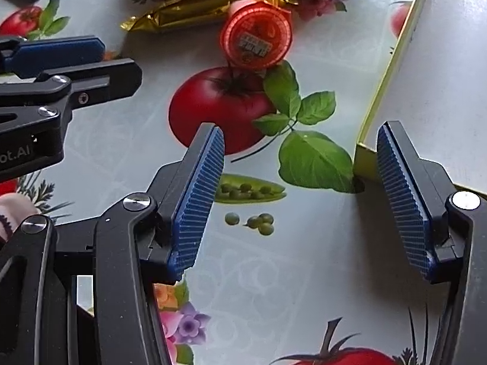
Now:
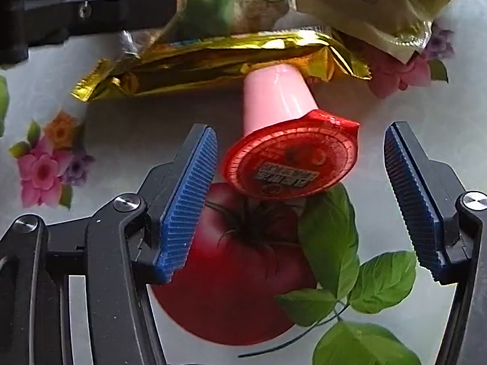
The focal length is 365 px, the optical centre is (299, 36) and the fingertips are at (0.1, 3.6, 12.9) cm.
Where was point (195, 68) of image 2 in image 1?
[197, 6]
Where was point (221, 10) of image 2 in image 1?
out of view
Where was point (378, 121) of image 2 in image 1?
[304, 31]
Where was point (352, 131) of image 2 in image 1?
[288, 15]
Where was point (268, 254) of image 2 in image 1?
[245, 98]
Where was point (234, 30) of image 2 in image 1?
out of view
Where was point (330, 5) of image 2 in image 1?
out of view
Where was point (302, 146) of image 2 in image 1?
[262, 22]
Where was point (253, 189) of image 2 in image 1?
[237, 55]
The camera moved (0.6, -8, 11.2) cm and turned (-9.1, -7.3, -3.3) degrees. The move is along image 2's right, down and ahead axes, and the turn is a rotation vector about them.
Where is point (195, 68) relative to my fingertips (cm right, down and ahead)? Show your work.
In image 1: (197, 6)
Lens distortion: small
Corrected for the turn = (197, 6) rotated by (9.1, 7.3, 3.3) degrees = (247, -57)
Shift in y = -57 - 68 = -125 px
Pixels from centre = -57 - 36 = -93 px
Depth = (focal length * move down - pixels from centre * move ahead) / shift = (365 * (-8) - (-93) * 11.2) / (-125) = (-2920 - (-1041.6)) / (-125) = -1878.4 / (-125) = 15.0 cm
Right of the camera: about -4.4 cm
Down from the camera: about 1.4 cm
From the fingertips = (right, down, depth) - fingertips = (-4.4, 1.4, 15.0) - (0.1, 3.6, 12.9) = (-4.5, -2.2, 2.1) cm
Between the fingers? no
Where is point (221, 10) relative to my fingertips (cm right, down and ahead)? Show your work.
In image 1: out of view, so can't triangulate
Depth by eye: about 16.0 cm
Right of the camera = (x - centre x) * depth / focal length = (221 - 299) * 16.0 / 365 = -3.4 cm
Down from the camera = (y - centre y) * depth / focal length = (10 - 36) * 16.0 / 365 = -1.1 cm
From the fingertips = (right, down, depth) - fingertips = (-3.4, -1.1, 16.0) - (0.1, 3.6, 12.9) = (-3.5, -4.7, 3.1) cm
Between the fingers? no
